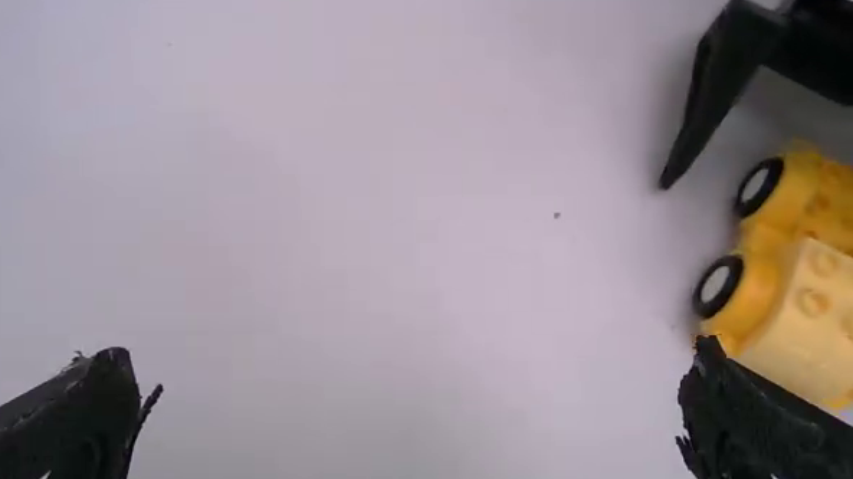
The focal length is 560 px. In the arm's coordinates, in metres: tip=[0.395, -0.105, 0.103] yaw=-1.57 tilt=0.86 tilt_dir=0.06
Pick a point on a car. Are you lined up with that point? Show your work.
Car: pixel (806, 308)
Where the gripper would land if lowered vertically: (431, 401)
Gap right in the image ~ 0.130 m
Gap up in the image ~ 0.028 m
Image right, in the arm's axes = (cos(yaw), sin(yaw)) = (cos(-1.57), sin(-1.57)) = (0.001, -1.000)
Image up, in the arm's axes = (-sin(yaw), cos(yaw)) = (1.000, 0.001)
Move = gap right * image right + gap up * image up = 0.130 * (0.001, -1.000) + 0.028 * (1.000, 0.001) = (0.028, -0.130) m
Target = tip + move = (0.395, -0.105) + (0.028, -0.130) = (0.423, -0.235) m
Length of the move = sqrt(0.028**2 + (-0.130)**2) = 0.133 m
Lined up (within 0.02 m)? 0.133 >= 0.02, so no
